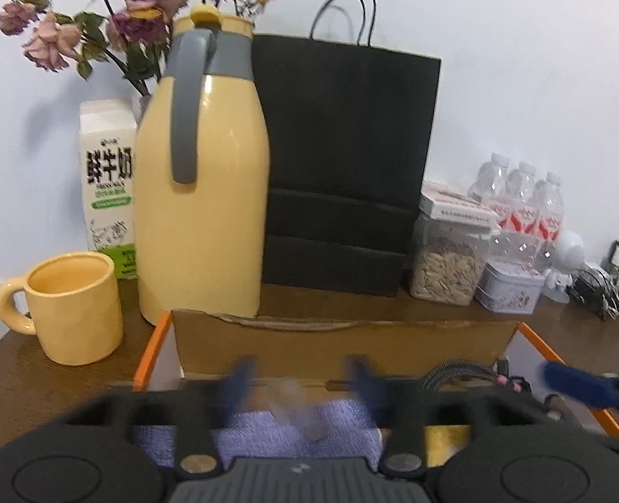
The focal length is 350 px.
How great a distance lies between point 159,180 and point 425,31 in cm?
45.4

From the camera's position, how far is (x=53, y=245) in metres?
0.568

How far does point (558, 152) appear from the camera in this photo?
20.16 inches

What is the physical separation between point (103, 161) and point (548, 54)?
0.721 m

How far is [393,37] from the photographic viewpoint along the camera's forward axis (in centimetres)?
45.3

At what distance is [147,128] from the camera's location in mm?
275

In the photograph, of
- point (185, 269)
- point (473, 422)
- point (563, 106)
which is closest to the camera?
point (473, 422)

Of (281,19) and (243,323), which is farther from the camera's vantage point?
(281,19)

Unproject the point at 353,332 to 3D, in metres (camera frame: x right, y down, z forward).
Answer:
(0.035, 0.064, 0.273)

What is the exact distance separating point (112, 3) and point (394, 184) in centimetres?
55.0

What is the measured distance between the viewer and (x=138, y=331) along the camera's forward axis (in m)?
0.324

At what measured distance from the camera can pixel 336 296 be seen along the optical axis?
460 mm

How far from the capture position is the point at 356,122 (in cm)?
40.4

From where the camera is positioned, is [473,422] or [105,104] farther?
[105,104]

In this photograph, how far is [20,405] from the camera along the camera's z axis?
19.5cm

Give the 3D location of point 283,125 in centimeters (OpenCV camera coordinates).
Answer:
(-3.1, -15.6, 41.1)

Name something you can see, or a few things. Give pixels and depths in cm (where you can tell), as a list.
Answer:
- milk carton (110, 183): 36.4 cm
- black paper bag (341, 165): 42.3 cm
- open cardboard box (341, 342): 27.5 cm
- yellow jug (204, 188): 28.3 cm
- yellow mug (75, 307): 24.2 cm
- purple cloth (267, 436)

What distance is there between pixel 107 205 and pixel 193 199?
172 millimetres
